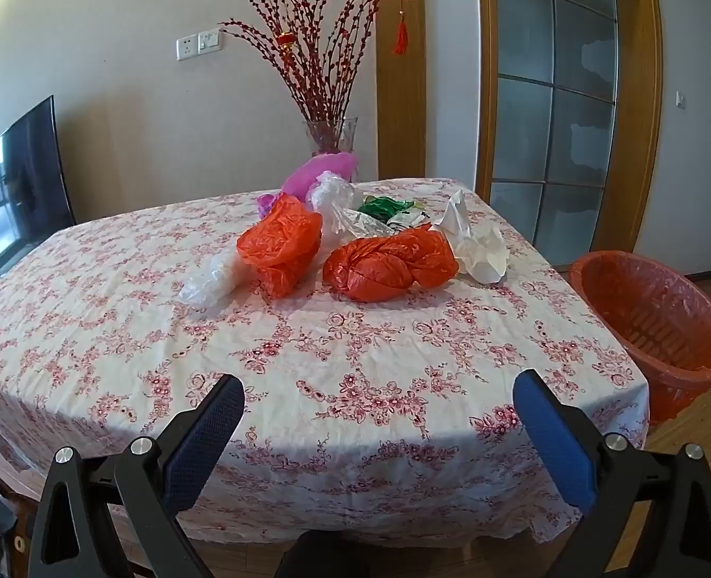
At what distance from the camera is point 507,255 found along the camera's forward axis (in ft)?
1.107

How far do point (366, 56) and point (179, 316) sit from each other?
0.955 metres

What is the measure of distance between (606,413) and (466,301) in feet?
0.589

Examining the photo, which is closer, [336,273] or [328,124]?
[336,273]

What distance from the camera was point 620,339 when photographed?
9.82 inches

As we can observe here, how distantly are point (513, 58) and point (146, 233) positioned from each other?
5.052ft

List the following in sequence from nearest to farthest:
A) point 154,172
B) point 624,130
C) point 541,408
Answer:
point 541,408
point 154,172
point 624,130

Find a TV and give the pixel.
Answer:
[12,188]

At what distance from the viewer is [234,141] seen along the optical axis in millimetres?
986

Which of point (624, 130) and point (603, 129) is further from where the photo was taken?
point (603, 129)

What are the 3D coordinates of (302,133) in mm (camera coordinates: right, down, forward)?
(-186, -518, 990)

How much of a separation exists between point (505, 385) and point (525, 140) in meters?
1.496

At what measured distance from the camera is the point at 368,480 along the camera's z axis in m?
0.216

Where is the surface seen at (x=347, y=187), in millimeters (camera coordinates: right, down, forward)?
(-10, -125, 387)

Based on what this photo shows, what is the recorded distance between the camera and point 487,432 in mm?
192

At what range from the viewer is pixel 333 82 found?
673mm

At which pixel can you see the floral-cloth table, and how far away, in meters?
(118, 341), 0.277 meters

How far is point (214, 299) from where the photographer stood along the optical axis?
30.7 centimetres

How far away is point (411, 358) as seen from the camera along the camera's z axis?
0.254m
